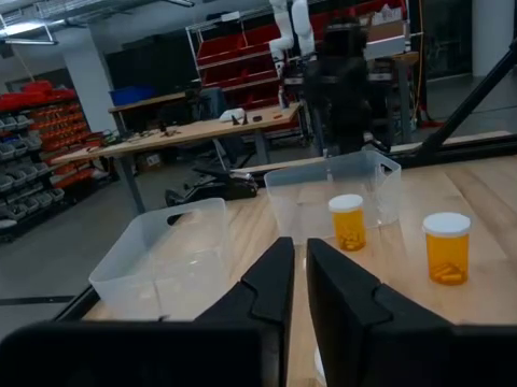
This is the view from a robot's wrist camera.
> How far past the fingertips, in the pointing direction, is the white cap at column 447, row 225 (cm)? Leave out the unit.
23.3
> what's the side-to-side gap from the fingers to the white cap at column 447, row 225
[cm] Leave out the unit. Count right as positive.
+16.9
